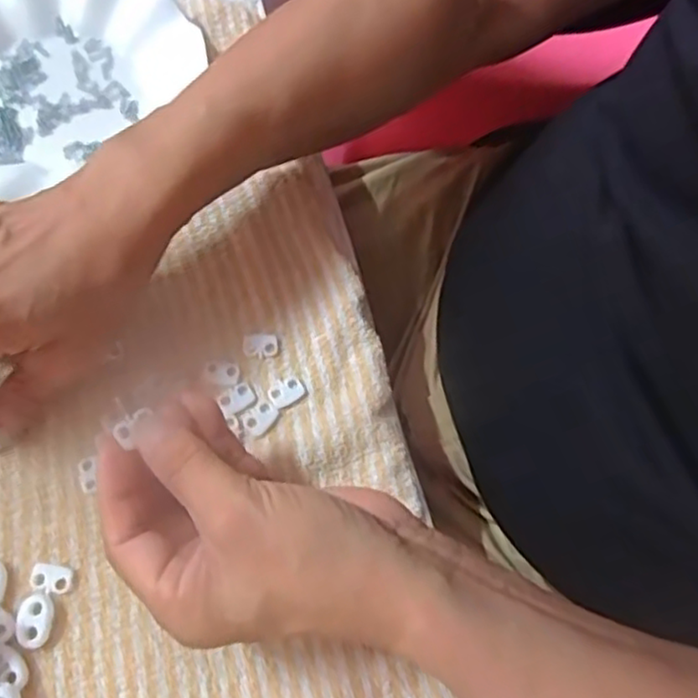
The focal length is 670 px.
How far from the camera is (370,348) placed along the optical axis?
0.360 meters

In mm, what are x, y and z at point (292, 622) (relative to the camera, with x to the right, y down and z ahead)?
(-20, 96, 229)

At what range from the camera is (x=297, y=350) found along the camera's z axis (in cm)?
35.7

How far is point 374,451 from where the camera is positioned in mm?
336

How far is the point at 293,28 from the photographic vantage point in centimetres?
34.1

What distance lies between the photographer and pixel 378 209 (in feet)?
1.532

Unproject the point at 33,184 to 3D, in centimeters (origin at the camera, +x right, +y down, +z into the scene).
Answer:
(-18.0, -9.3, 37.4)

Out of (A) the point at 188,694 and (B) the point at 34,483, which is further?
(B) the point at 34,483

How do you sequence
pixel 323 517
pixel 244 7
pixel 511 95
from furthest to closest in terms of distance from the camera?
pixel 511 95, pixel 244 7, pixel 323 517

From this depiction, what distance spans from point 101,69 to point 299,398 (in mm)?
254

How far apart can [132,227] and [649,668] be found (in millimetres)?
268

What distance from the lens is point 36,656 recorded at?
0.910 feet

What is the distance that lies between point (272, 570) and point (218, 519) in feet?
0.086

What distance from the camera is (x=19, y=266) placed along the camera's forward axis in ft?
0.880

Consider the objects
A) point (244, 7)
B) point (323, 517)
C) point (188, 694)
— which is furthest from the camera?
point (244, 7)

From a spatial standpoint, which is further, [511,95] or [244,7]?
[511,95]

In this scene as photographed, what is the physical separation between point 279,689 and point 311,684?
0.014m

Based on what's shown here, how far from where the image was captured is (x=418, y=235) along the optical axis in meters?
0.457

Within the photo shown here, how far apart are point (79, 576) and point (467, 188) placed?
1.110 feet

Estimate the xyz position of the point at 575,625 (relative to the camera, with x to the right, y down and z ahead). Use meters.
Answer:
(0.085, 0.105, 0.256)

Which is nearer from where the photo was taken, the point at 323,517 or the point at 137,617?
the point at 323,517

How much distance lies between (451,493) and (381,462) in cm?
9.4

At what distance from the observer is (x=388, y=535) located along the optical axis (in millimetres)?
242
